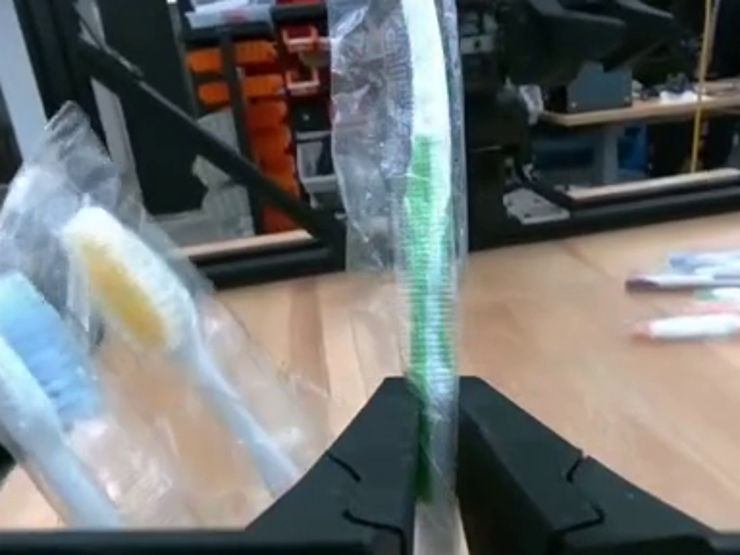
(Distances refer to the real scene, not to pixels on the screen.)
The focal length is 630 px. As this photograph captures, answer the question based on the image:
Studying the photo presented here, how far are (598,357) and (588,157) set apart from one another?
229.3cm

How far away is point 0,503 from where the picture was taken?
0.314 m

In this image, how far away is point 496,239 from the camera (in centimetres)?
60.6

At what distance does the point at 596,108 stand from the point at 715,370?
199.3cm

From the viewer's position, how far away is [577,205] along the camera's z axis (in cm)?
63.2

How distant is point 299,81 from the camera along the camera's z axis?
7.252 ft

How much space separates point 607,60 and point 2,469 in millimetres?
452

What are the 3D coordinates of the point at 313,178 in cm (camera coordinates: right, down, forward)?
(-20.1, -35.1, 222.2)

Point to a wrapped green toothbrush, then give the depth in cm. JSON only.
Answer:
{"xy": [422, 176], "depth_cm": 9.7}

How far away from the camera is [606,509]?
6.0 cm

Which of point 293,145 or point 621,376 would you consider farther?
point 293,145

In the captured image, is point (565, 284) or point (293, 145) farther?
point (293, 145)

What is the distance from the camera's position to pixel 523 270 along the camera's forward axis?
0.543 meters

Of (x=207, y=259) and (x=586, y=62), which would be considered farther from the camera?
(x=207, y=259)

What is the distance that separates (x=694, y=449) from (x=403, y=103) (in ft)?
0.864

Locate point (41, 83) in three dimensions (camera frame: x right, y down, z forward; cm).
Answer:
(-27.0, -15.9, 51.1)

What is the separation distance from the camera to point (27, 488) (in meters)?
0.324

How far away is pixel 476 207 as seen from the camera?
1.979 ft
